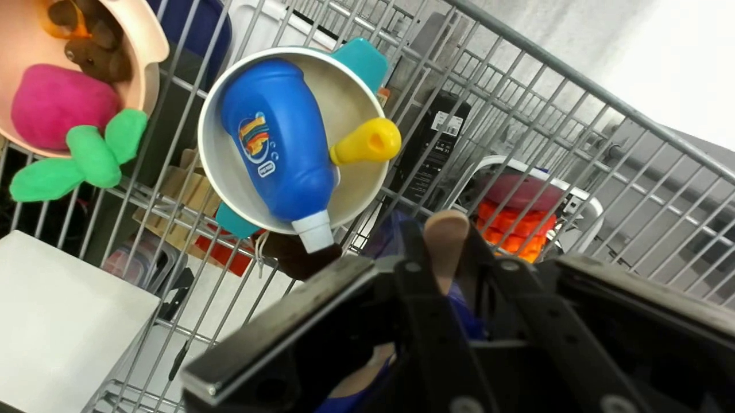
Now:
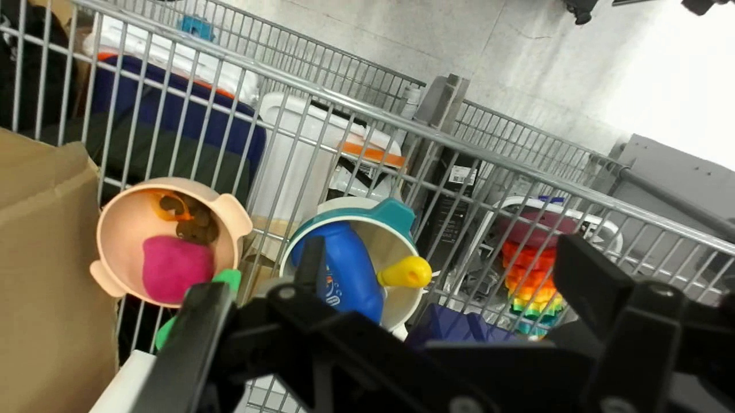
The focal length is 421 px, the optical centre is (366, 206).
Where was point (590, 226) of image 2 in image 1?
[573, 200]
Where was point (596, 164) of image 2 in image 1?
[584, 142]
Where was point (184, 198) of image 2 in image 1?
[79, 1]
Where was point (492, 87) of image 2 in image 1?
[491, 42]
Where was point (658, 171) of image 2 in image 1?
[651, 150]
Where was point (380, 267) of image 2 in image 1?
[335, 140]
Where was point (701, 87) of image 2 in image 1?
[703, 75]
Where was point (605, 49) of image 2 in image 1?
[614, 17]
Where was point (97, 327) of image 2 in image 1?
out of view
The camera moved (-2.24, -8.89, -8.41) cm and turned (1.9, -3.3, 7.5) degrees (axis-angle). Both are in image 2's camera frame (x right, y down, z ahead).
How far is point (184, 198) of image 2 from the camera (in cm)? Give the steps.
Match in image 1: (79, 1)
Lens distortion: small
Without the rotation = (79, 1) rotated by (-1.9, 3.3, -7.5) degrees = (95, 61)
Shift in y = 61 - 198 = -137 px
Pixels from centre = 61 - 206 = -145 px
Depth = (focal length * move down - pixels from centre * move ahead) / shift = (421 * (-8.89) - (-145) * (-8.41)) / (-137) = (-3742.69 - 1219.45) / (-137) = -4962.14 / (-137) = 36.2 cm
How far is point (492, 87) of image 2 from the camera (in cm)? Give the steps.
Match in image 1: (491, 42)
Lens distortion: small
Without the rotation = (491, 42) rotated by (-1.9, 3.3, -7.5) degrees = (494, 39)
Shift in y = 39 - 87 = -48 px
Pixels from centre = 39 - 206 = -167 px
Depth = (focal length * move down - pixels from centre * move ahead) / shift = (421 * (-8.89) - (-167) * (-8.41)) / (-48) = (-3742.69 - 1404.47) / (-48) = -5147.16 / (-48) = 107.2 cm
